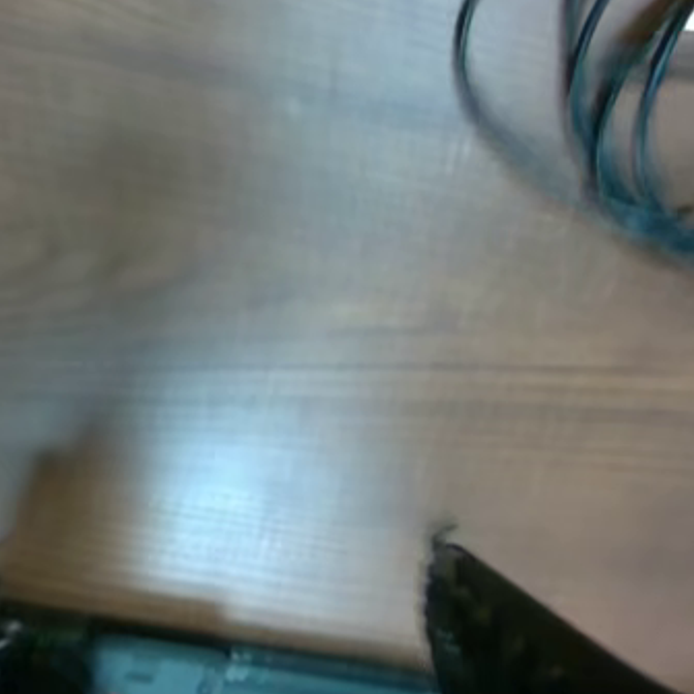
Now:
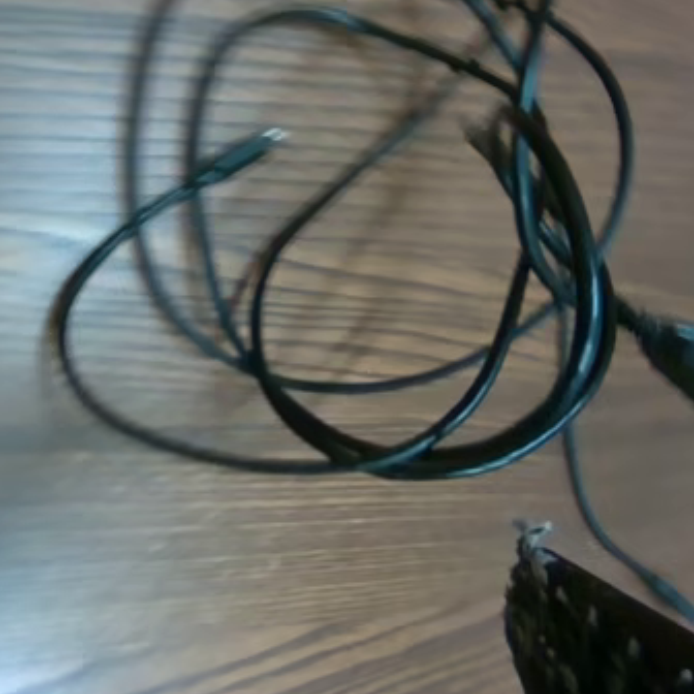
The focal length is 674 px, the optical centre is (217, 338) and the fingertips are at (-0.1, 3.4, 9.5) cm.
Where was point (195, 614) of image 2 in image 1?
[528, 310]
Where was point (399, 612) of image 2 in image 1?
out of view
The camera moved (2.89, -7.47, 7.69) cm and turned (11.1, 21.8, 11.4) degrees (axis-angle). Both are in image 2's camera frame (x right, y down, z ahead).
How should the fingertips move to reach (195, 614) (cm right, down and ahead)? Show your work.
In image 1: (528, 310)
Lens distortion: small
Without the rotation = (528, 310) rotated by (-11.1, -21.8, -11.4) degrees = (256, 407)
Parallax in y = 407 − 614 = -207 px
Pixels from centre = 407 − 338 = 69 px
Depth = (focal length × move down − pixels from centre × move ahead) ÷ parallax = (674 × (-7.47) − 69 × 7.69) ÷ (-207) = (-5034.78 − 530.61) ÷ (-207) = -5565.39 ÷ (-207) = 26.9 cm
Right of the camera = (x − centre x) × depth ÷ focal length = (195 − 217) × 26.9 ÷ 674 = -0.9 cm
Down from the camera = (y − centre y) × depth ÷ focal length = (614 − 338) × 26.9 ÷ 674 = 11.0 cm
From the fingertips = (right, down, depth) − fingertips = (-0.9, 11.0, 26.9) − (-0.1, 3.4, 9.5) = (-0.8, 7.6, 17.4) cm
Is that point where the fingertips would close? no
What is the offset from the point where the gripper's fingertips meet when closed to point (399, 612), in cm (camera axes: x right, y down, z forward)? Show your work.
In image 1: out of view, so can't triangulate
Depth by eye ≈ 31.3 cm
Right of the camera = (x − centre x) × depth ÷ focal length = (399 − 217) × 31.3 ÷ 674 = 8.5 cm
Down from the camera = (y − centre y) × depth ÷ focal length = (612 − 338) × 31.3 ÷ 674 = 12.7 cm
From the fingertips = (right, down, depth) − fingertips = (8.5, 12.7, 31.3) − (-0.1, 3.4, 9.5) = (8.6, 9.3, 21.8) cm
Is that point where the fingertips would close? no
